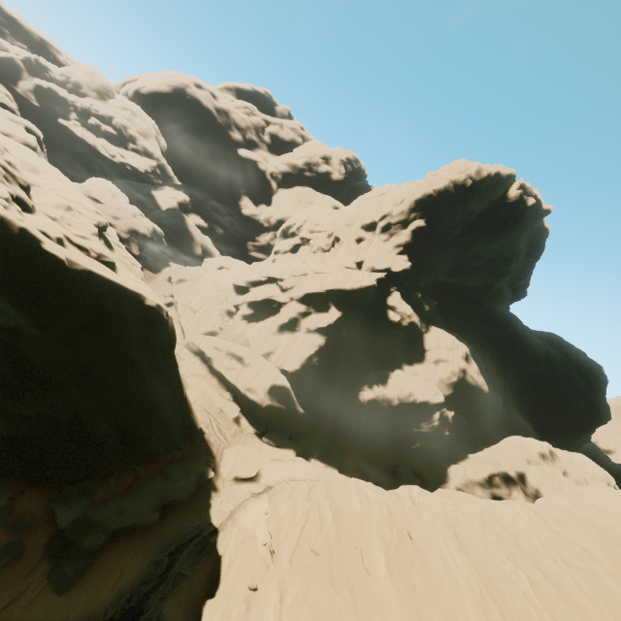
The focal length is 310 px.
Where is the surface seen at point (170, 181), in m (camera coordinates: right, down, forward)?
(-31.92, -29.27, 70.69)

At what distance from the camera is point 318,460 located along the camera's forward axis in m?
31.7

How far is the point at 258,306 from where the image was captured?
38562 millimetres

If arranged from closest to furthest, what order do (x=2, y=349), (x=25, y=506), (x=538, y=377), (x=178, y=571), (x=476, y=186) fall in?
1. (x=2, y=349)
2. (x=25, y=506)
3. (x=178, y=571)
4. (x=476, y=186)
5. (x=538, y=377)

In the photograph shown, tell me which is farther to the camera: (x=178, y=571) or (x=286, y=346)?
(x=286, y=346)

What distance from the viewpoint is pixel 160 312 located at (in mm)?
17547

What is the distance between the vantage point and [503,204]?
40.8 metres

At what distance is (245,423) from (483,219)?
128 ft

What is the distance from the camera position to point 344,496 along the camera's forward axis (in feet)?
60.2

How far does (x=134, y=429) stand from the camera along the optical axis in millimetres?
15203

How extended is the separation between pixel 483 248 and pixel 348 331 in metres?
25.1

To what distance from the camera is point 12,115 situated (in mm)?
29922

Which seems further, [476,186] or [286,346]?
[476,186]

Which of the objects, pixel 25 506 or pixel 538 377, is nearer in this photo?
pixel 25 506

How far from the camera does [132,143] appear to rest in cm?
6656

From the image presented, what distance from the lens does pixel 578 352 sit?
5147cm

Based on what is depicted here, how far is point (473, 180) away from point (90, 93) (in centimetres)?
8145

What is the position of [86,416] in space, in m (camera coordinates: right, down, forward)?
(-9.64, 4.58, 13.38)

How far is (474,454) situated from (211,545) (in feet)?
93.8

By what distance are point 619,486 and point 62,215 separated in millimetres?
73063

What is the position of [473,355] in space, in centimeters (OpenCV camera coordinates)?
(2106, 581, 4000)

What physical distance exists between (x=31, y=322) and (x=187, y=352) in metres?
23.9

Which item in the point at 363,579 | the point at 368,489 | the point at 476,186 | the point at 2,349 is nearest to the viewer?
the point at 2,349
